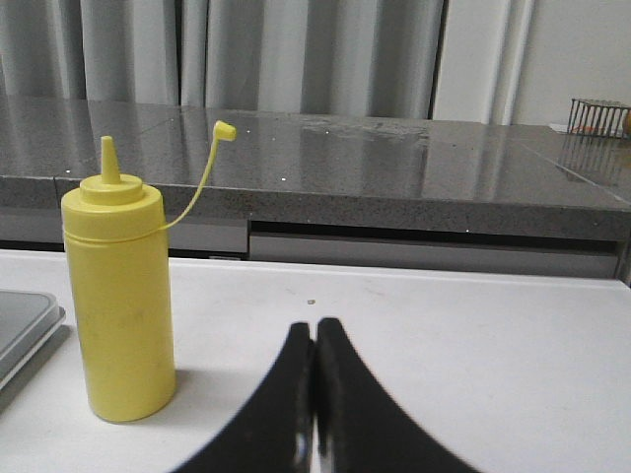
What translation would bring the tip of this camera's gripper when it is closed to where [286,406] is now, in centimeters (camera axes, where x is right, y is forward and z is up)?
(-0.7, -4.0, 0.3)

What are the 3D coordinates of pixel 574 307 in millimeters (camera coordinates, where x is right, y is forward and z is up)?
(286, 535, -91)

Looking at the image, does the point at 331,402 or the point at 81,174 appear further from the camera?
the point at 81,174

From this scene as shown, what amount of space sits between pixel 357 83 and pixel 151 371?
920 millimetres

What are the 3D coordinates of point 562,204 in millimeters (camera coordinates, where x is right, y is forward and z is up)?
(291, 570, 24)

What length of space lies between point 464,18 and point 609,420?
89.5 cm

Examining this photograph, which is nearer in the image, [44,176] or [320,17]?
[44,176]

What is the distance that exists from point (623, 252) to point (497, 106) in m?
0.587

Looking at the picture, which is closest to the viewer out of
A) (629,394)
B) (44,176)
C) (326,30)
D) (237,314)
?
(629,394)

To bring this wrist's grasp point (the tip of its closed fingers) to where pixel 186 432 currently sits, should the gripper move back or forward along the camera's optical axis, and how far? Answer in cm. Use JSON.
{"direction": "forward", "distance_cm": 22.9}

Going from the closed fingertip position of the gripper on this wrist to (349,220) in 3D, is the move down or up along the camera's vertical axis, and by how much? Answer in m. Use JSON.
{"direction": "up", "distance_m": 0.038}

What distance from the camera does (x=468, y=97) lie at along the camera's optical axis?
1100mm

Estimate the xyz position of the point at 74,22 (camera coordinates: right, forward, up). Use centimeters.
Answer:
(-53.1, 109.3, 45.3)

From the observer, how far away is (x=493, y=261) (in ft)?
1.980

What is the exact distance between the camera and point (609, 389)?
409 millimetres

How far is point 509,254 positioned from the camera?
1.966 feet

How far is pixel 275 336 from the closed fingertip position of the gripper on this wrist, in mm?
353

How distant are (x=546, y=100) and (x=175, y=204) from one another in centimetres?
89.6

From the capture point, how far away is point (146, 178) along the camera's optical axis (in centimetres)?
58.3

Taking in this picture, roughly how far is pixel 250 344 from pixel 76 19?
38.75 inches

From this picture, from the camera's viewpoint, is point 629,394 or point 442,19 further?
point 442,19

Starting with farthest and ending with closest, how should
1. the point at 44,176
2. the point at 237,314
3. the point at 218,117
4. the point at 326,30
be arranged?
1. the point at 326,30
2. the point at 218,117
3. the point at 44,176
4. the point at 237,314

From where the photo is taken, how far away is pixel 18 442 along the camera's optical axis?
32.8cm

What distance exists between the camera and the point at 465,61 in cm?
107.3

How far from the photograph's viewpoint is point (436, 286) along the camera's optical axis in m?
0.564

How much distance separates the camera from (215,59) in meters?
1.092

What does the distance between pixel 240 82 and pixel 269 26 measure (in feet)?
0.466
